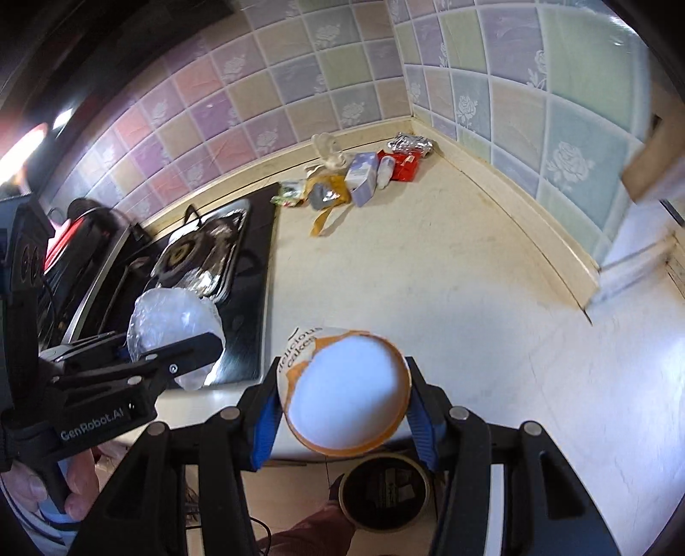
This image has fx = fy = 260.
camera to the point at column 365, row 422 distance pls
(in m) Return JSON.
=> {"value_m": 0.084}
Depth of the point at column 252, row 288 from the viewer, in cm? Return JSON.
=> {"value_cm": 31.3}
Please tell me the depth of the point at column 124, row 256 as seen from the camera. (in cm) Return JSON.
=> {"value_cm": 49.2}
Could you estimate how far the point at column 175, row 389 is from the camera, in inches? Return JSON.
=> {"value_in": 9.9}
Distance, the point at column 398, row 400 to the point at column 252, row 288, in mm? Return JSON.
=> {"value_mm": 265}
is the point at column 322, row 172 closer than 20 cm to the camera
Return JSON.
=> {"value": false}
